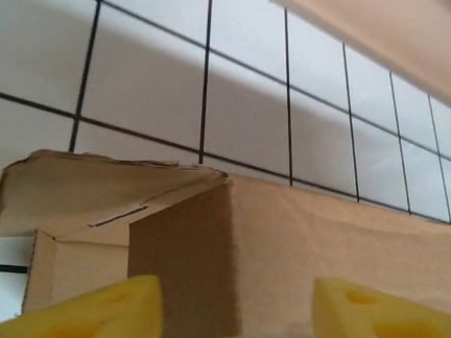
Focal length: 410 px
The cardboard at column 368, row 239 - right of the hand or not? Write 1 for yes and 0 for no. 1
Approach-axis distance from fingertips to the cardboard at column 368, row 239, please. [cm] 5.5 cm.
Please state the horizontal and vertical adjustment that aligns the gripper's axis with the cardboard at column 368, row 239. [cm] Right 5.0 cm, then down 2.8 cm.
